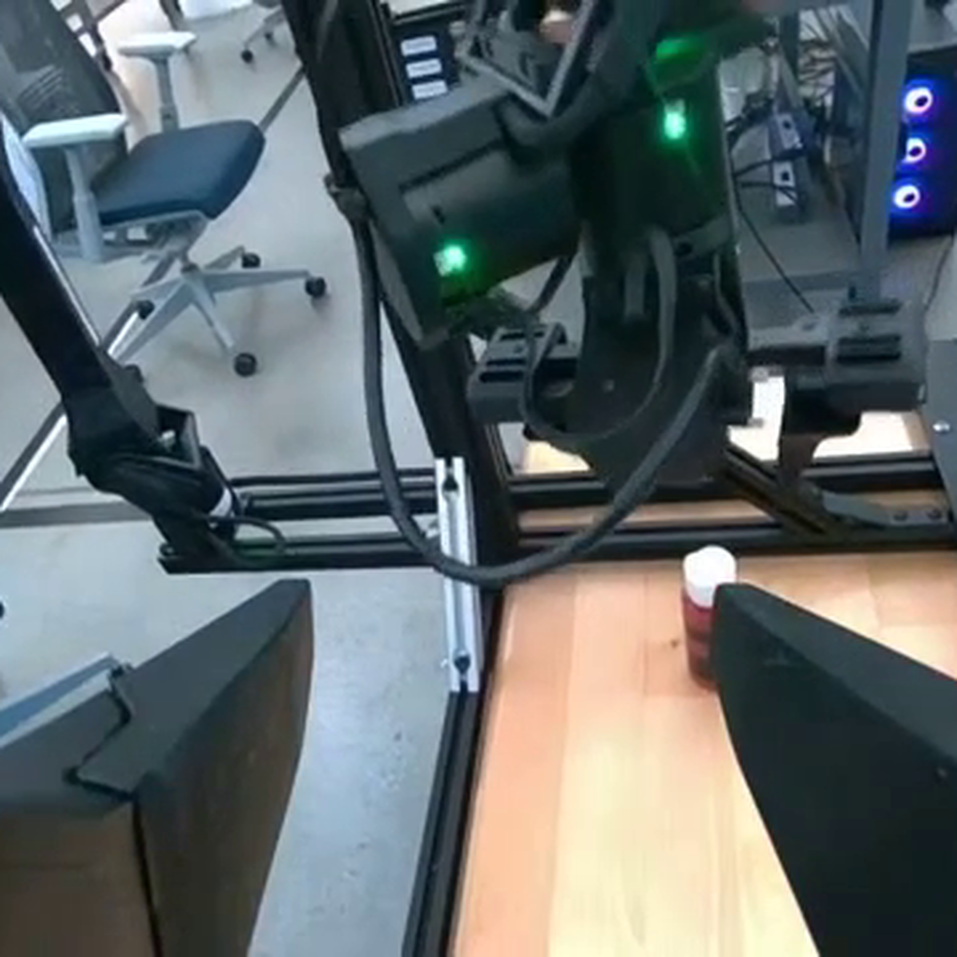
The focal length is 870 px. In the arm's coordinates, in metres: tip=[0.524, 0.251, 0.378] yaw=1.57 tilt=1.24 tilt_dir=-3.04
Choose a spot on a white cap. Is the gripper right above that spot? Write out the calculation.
White cap: pixel (705, 562)
Where the gripper would land: below the picture
Gap right in the picture ≈ 0.058 m
Gap up in the picture ≈ 0.253 m
Picture right, in the arm's axes = (cos(yaw), sin(yaw)) = (cos(1.57), sin(1.57)) = (0.001, 1.000)
Picture up, in the arm's axes = (-sin(yaw), cos(yaw)) = (-1.000, 0.001)
Move = gap right × picture right + gap up × picture up = 0.058 × (0.001, 1.000) + 0.253 × (-1.000, 0.001) = (-0.253, 0.058) m
New position = tip + move = (0.524, 0.251) + (-0.253, 0.058) = (0.271, 0.309) m
Distance to move = √((-0.253)² + 0.058²) = 0.260 m
Lined up (within 0.02 m)? 0.260 ≥ 0.02, so no
